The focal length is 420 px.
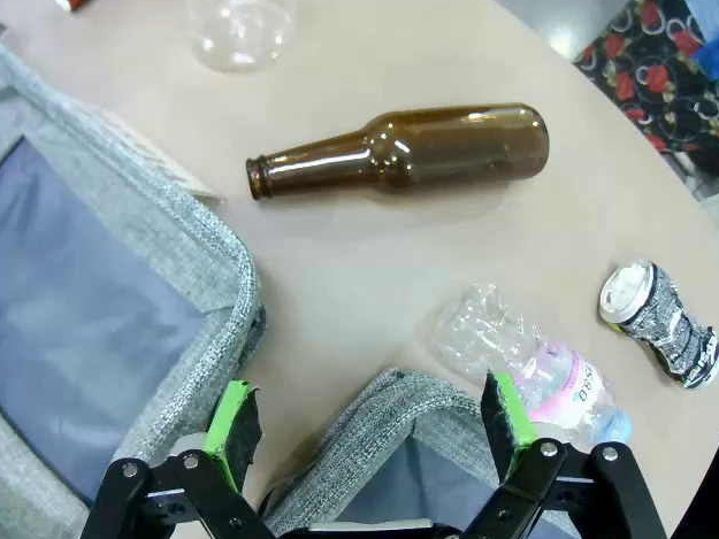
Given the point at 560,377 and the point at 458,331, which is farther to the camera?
the point at 458,331

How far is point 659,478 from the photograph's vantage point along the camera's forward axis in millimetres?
280

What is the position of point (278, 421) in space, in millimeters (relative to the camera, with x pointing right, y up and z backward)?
(-50, -95, -246)

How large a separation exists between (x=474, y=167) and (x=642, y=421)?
261 mm

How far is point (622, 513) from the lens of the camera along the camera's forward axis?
6.6cm

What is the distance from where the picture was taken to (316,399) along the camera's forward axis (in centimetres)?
25.1

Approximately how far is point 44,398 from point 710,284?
0.589 metres

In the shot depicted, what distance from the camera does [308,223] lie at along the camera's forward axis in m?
0.268

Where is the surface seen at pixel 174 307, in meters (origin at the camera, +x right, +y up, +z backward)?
(-0.115, -0.023, -0.241)

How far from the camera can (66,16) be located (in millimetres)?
264

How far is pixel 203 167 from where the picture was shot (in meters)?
0.263

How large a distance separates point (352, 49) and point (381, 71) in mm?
30

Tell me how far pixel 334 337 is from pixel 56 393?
0.643 feet

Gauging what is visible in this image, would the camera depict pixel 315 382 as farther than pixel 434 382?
Yes

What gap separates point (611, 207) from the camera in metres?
0.309

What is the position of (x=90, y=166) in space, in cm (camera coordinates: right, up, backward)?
(-17.8, 6.9, -23.1)

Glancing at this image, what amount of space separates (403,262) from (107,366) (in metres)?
0.206

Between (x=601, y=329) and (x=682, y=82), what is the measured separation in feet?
1.771

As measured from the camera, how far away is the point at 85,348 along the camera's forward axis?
229mm

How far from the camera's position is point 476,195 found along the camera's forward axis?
0.289 metres
